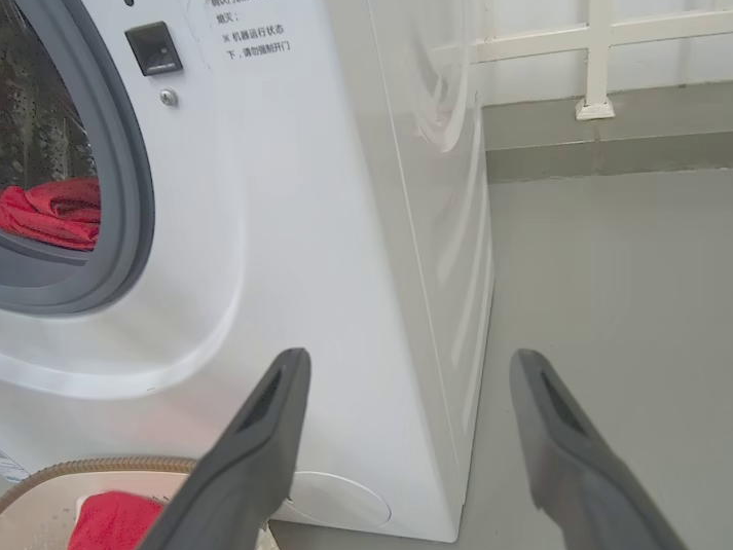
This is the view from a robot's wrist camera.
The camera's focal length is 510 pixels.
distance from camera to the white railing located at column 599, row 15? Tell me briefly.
Close to 81.9 cm.
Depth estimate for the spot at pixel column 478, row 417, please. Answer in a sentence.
The spot at pixel column 478, row 417 sits about 55.2 cm away.
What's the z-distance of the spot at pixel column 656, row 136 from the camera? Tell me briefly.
Roughly 83.0 cm.
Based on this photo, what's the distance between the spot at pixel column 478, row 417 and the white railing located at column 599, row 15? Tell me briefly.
About 70.5 cm, straight-line.
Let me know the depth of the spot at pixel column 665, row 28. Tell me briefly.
Maybe 82.5 cm.
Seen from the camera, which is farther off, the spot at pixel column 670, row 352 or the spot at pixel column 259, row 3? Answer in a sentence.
That would be the spot at pixel column 670, row 352.
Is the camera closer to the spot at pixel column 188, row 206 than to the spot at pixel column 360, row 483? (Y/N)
Y
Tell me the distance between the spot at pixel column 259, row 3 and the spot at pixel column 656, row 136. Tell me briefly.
Straight line: 84.5 cm.
